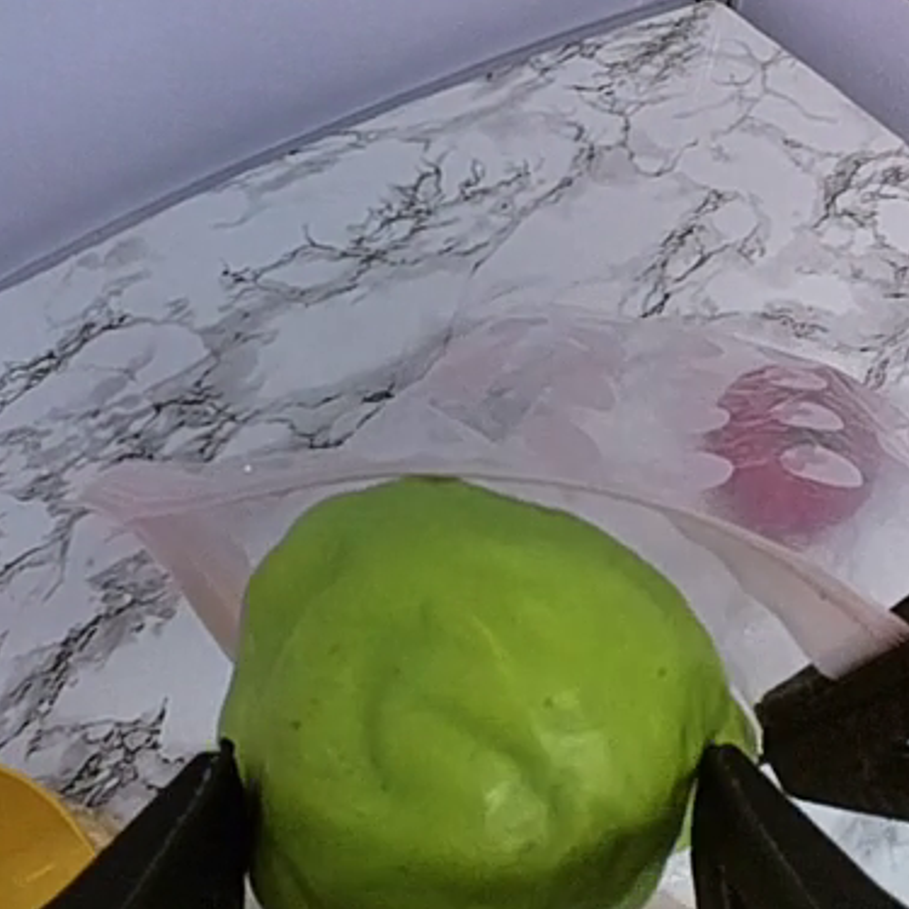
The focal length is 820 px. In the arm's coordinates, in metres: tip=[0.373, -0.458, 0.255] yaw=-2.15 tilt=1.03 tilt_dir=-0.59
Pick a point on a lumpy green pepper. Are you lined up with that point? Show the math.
Lumpy green pepper: pixel (478, 701)
Spot straight below the gripper: (466, 793)
Gap right in the image ≈ 0.000 m
Gap up in the image ≈ 0.007 m
Image right, in the arm's axes = (cos(yaw), sin(yaw)) = (cos(-2.15), sin(-2.15)) = (-0.547, -0.837)
Image up, in the arm's axes = (-sin(yaw), cos(yaw)) = (0.837, -0.547)
Move = gap right × image right + gap up × image up = 0.000 × (-0.547, -0.837) + 0.007 × (0.837, -0.547) = (0.006, -0.004) m
New position = tip + move = (0.373, -0.458) + (0.006, -0.004) = (0.379, -0.462) m
Distance to move = √(0.006² + (-0.004)²) = 0.007 m
Lined up (within 0.02 m)? 0.007 < 0.02, so yes
